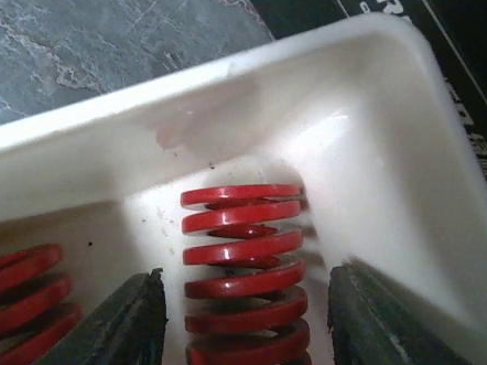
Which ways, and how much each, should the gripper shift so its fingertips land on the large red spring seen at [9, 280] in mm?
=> left: 51, then up: 3, then back: 1
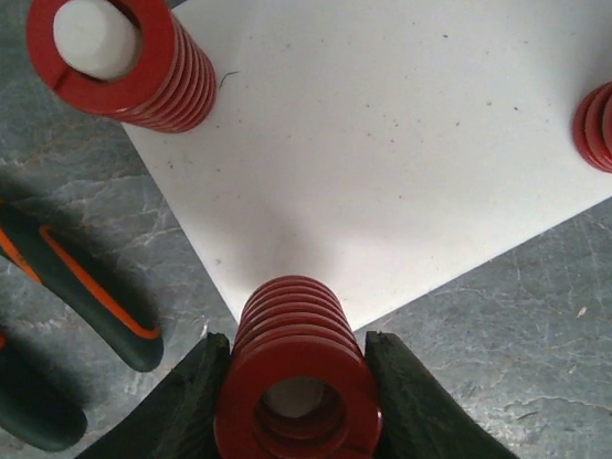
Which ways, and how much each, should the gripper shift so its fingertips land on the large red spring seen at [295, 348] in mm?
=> left: 2, then up: 17, then back: 9
